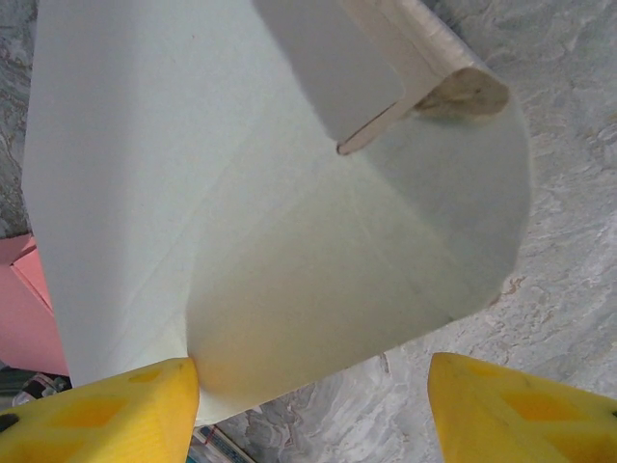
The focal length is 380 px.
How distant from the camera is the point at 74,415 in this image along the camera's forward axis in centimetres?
6.9

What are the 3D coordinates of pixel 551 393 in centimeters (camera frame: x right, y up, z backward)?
(4.6, -3.0, -7.0)

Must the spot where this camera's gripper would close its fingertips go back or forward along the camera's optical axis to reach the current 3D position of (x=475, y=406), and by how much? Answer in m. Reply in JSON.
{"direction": "back", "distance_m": 0.024}

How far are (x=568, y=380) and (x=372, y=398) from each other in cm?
11.5

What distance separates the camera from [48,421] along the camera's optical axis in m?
0.064

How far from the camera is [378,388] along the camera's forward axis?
240mm

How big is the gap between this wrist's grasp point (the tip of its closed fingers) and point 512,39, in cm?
11.5

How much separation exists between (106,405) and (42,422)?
0.033 ft

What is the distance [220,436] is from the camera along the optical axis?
14.62 inches

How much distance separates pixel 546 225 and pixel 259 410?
270 millimetres

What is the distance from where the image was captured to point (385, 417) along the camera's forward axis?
0.839 feet

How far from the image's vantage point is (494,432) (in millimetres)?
63

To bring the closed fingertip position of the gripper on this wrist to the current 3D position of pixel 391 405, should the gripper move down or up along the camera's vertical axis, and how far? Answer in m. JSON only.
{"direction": "down", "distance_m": 0.078}

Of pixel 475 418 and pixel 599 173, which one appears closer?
pixel 475 418

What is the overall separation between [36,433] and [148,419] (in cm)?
1.7

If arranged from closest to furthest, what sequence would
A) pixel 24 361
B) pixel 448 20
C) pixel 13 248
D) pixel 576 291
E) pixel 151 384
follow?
pixel 151 384 < pixel 448 20 < pixel 576 291 < pixel 13 248 < pixel 24 361

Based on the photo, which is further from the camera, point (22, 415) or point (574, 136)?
point (574, 136)

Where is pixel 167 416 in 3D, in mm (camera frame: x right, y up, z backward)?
(-29, -38, -77)

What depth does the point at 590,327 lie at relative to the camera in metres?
0.160

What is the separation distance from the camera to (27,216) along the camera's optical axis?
28.3 cm

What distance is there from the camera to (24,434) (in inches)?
2.37

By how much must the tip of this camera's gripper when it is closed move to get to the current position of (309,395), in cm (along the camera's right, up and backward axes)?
(-0.1, -8.5, -18.3)

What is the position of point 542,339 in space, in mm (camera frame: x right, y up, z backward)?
(108, -50, -173)

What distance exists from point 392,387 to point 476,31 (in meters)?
0.198

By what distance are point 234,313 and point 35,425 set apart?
0.147ft

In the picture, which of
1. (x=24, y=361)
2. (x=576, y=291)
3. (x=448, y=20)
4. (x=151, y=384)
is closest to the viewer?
(x=151, y=384)

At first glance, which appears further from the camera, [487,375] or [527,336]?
[527,336]
